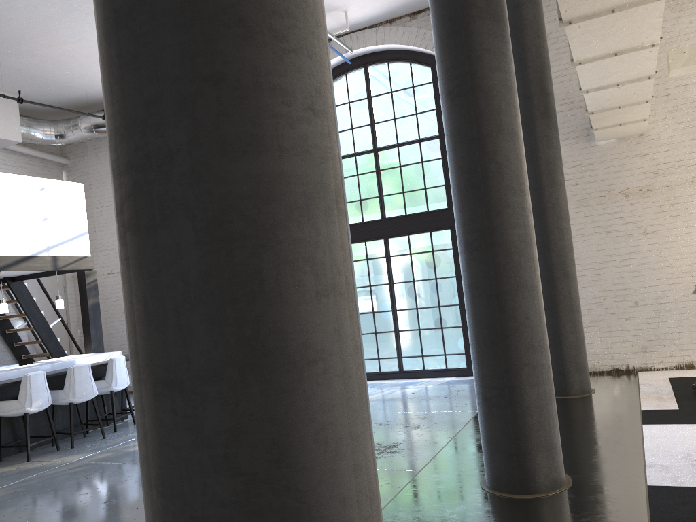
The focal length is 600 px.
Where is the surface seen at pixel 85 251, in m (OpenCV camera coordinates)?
(-3.89, -0.27, 8.93)

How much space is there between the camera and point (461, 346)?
8.99m

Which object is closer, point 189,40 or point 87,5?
point 189,40

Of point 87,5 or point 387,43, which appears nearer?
point 87,5

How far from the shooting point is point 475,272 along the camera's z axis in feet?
13.3

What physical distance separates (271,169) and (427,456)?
431 cm

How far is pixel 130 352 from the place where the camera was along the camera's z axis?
1289 millimetres

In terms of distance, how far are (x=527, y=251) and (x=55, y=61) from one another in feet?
27.1

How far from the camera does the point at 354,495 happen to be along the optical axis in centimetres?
124

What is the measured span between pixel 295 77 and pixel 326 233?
328 millimetres

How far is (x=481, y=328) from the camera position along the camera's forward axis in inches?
159

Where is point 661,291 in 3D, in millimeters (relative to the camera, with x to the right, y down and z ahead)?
(3940, 263, 7571)

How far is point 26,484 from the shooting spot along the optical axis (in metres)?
5.58

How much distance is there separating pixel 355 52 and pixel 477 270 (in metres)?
6.38

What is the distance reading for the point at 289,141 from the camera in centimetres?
122

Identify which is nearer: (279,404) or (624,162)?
(279,404)

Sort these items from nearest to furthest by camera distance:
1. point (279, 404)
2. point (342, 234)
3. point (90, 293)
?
1. point (279, 404)
2. point (342, 234)
3. point (90, 293)

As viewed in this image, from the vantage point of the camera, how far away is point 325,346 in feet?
4.02

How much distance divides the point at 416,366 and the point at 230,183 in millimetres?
8395

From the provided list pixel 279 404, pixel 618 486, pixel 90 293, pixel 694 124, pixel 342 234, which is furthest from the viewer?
pixel 90 293

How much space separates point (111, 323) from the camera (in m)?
11.5

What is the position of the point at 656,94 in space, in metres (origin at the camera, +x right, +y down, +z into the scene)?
(3.87, -2.21, 7.56)

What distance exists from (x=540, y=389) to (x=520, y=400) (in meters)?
0.15
